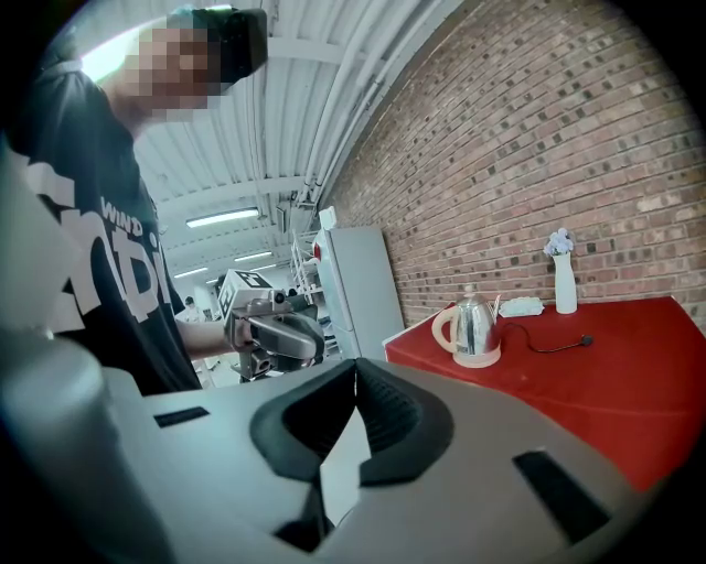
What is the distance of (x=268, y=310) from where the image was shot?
0.228 m

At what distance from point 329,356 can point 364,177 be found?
7.893 feet

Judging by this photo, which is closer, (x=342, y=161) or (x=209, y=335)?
(x=209, y=335)

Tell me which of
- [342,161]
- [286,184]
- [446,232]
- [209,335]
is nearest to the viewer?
[209,335]

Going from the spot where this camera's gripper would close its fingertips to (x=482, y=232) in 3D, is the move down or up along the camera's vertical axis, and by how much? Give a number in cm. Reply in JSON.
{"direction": "up", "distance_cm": 29.7}

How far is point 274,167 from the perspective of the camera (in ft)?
6.901

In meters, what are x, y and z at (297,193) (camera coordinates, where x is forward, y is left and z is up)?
(2.777, 1.038, 1.548)

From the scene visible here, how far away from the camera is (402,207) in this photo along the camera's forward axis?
1275 millimetres

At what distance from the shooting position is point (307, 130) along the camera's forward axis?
158.9cm

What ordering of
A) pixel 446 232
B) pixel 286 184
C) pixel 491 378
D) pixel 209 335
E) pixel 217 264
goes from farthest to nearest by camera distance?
pixel 217 264, pixel 286 184, pixel 446 232, pixel 491 378, pixel 209 335

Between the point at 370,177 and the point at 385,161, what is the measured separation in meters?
0.284

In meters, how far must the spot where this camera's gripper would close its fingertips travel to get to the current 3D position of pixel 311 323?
0.137

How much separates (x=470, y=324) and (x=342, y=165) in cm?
232.4

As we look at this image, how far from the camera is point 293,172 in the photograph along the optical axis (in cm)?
233.9

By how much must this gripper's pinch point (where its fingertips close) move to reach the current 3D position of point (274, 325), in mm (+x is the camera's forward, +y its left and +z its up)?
(79, 89, -5)

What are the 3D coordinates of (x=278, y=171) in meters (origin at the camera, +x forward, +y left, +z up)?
(2.205, 1.173, 1.658)

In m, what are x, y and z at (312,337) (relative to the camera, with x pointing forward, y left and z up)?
(0.188, 0.049, -0.072)

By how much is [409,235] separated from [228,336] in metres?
1.323

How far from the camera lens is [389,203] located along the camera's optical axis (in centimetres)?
138.8

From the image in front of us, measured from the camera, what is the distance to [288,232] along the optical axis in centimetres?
424.8

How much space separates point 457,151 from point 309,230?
3819 millimetres

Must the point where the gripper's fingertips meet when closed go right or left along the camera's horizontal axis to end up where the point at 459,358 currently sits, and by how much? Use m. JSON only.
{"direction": "right", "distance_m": 0.344}

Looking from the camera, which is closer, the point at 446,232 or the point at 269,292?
the point at 269,292

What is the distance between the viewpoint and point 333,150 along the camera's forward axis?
5.264 feet

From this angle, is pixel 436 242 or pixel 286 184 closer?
pixel 436 242

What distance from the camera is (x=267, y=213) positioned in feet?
11.004

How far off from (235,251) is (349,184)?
4.378 meters
